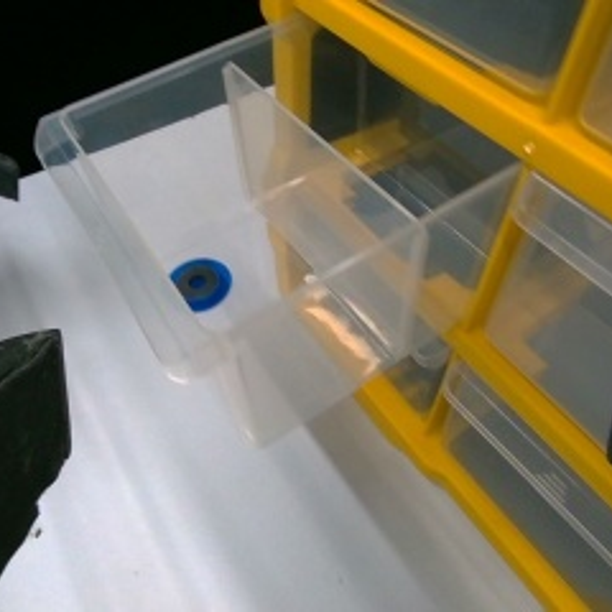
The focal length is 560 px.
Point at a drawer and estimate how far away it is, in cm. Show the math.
Pixel: (284, 197)
Edge pixels: (215, 49), (390, 366)
Size in pixels = √((390 − 215)² + (366 − 49)²) = 362 px
Real size ≈ 13.6 cm
Depth = focal length × real size ÷ size in pixels = 560 × 13.6 ÷ 362 = 21.0 cm
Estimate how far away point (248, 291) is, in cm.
23.9
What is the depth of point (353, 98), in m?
0.263
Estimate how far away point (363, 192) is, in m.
0.173
